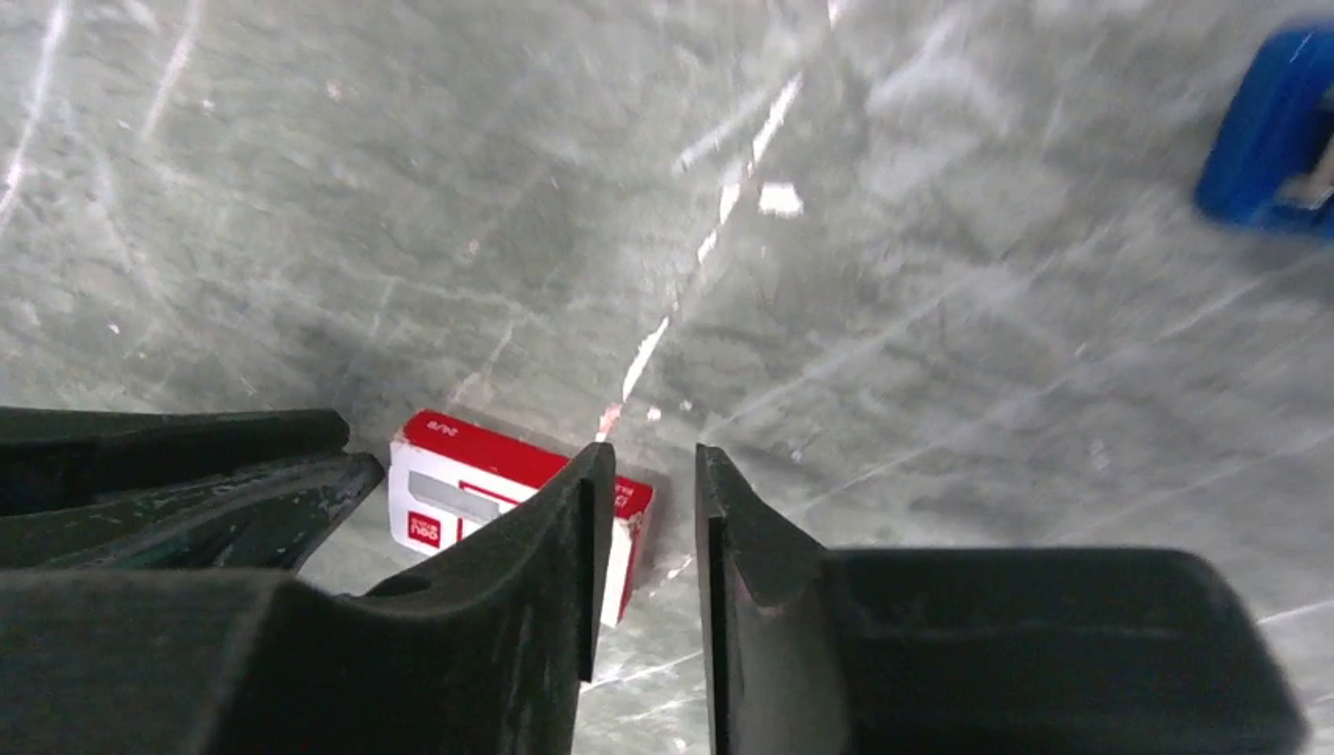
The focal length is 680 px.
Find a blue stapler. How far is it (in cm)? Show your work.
Position in the image: (1267, 181)
Edge pixels: (1264, 43), (1264, 230)
Span in pixels = 230 − 43 = 187 px
Physical span ≈ 3.0 cm
Distance from the camera = focal length × physical span / span in pixels = 680 × 3.0 / 187 = 10.9 cm
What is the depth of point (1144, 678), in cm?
3.1
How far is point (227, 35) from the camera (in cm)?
15.8
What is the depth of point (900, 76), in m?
0.124
